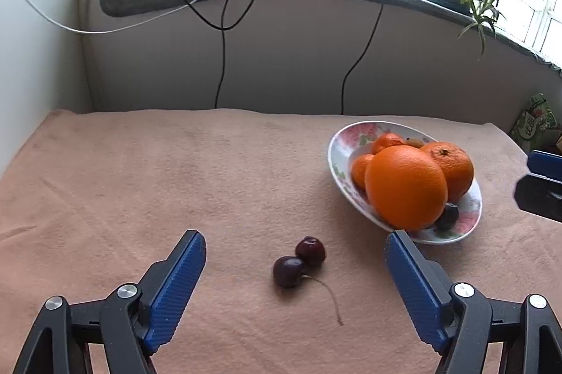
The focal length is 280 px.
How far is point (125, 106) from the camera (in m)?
0.461
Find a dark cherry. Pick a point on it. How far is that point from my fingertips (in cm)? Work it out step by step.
Where the fingertips would meet: at (295, 232), depth: about 13.1 cm
Dark cherry: at (310, 247), depth: about 20.4 cm
Forward = object depth - fingertip depth = 20.4 - 13.1 = 7.3 cm
Right of the fingertips: about 1.1 cm
Down from the fingertips: about 3.2 cm
Total distance = sqrt(forward^2 + right^2 + down^2) = sqrt(7.3^2 + 1.1^2 + 3.2^2) = 8.0 cm
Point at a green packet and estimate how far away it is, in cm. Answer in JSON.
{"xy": [535, 120], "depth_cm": 65.3}
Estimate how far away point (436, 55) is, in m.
0.523
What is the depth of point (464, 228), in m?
0.225
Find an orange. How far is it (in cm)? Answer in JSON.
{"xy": [406, 188], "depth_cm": 19.5}
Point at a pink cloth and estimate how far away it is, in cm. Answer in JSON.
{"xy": [99, 194], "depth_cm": 22.1}
